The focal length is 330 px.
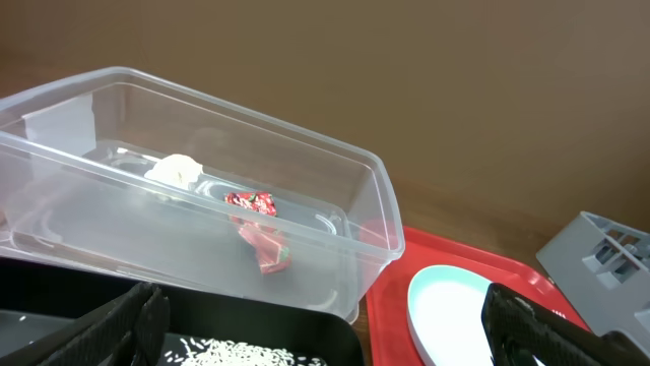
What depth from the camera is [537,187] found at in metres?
0.67

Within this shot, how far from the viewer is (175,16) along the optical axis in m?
0.51

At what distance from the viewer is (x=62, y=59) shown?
53.8cm

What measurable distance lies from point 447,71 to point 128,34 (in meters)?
0.52

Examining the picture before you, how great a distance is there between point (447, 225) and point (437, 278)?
0.609 feet

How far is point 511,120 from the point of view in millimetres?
599

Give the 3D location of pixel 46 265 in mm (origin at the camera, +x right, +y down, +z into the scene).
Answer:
(-176, 52, 206)

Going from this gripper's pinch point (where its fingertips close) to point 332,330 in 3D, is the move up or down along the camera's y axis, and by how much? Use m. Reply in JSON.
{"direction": "down", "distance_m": 0.080}

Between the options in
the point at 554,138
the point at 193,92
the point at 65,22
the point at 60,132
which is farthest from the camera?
the point at 554,138

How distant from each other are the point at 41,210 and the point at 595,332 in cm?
63.3

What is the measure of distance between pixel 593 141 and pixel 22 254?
84.2cm

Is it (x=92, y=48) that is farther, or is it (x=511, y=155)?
(x=511, y=155)

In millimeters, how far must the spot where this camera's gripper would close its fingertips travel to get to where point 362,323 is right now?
238

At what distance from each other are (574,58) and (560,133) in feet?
0.45

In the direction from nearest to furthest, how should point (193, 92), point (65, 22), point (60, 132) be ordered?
1. point (60, 132)
2. point (193, 92)
3. point (65, 22)

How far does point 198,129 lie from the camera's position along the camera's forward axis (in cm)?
38.3

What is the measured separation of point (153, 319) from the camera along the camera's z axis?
0.09 metres

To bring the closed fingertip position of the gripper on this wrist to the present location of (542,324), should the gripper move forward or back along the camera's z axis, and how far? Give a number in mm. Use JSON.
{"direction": "back", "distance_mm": 26}

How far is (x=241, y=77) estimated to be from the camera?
0.56 m

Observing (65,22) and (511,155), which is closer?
(65,22)

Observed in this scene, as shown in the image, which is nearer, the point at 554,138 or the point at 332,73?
the point at 332,73

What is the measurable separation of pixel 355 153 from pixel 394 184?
0.24 m

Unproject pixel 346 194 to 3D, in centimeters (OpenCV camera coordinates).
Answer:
(2.7, 1.3, 42.1)

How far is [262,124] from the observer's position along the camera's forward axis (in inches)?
14.90

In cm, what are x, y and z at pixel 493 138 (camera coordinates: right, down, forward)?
(31.5, -8.5, 61.8)

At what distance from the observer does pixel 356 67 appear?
1.803ft

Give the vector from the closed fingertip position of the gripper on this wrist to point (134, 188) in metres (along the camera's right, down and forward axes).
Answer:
(-0.122, -0.031, 0.115)
